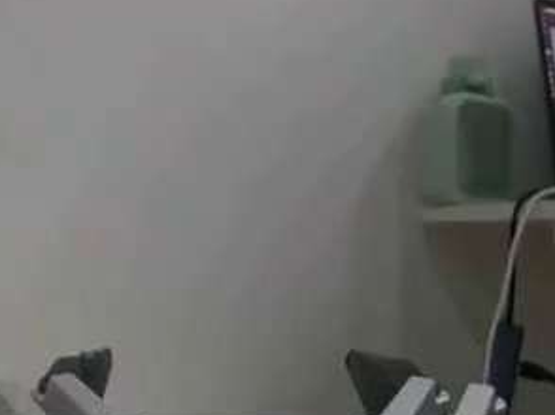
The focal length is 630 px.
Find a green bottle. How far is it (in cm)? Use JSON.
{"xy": [467, 119], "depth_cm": 69.2}
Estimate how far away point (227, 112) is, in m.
0.689
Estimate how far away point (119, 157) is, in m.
0.661
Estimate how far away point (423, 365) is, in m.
0.735
